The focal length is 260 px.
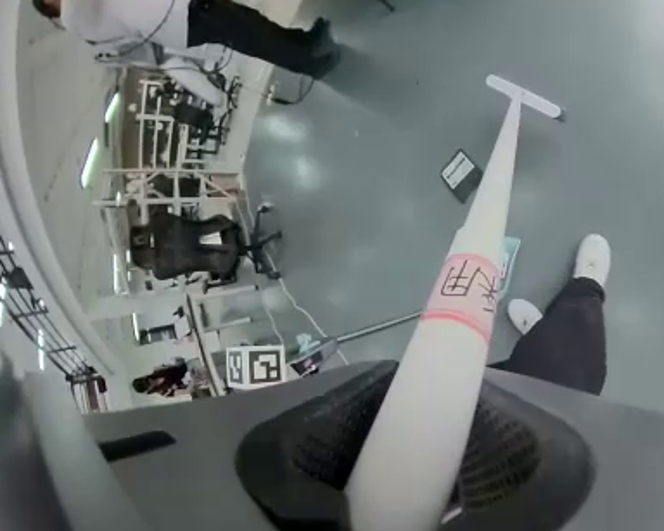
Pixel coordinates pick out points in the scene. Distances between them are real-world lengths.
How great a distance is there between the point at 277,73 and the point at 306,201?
4.983 ft

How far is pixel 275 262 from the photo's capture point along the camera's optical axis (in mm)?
2637

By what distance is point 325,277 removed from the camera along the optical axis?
1.894 metres

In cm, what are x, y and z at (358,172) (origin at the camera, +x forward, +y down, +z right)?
(145.0, -53.5, 13.7)

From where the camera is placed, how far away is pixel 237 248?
2.362 m

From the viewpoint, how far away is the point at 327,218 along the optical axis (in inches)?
69.89

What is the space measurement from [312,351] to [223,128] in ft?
19.120

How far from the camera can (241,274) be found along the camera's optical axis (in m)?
3.605

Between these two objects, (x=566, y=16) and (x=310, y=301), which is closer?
(x=566, y=16)

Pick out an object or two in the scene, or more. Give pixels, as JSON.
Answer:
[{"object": "long white broom handle", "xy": [457, 308]}]

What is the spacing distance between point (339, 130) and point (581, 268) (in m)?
1.519

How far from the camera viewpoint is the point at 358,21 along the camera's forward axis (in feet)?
4.237

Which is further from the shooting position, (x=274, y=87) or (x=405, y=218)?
(x=274, y=87)

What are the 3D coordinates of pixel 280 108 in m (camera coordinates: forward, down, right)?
(2.259, -1.430, -0.548)

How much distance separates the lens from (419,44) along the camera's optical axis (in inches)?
37.98

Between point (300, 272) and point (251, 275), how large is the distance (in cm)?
125.7

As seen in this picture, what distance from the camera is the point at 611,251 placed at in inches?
19.89

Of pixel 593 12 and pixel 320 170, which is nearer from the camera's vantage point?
pixel 593 12
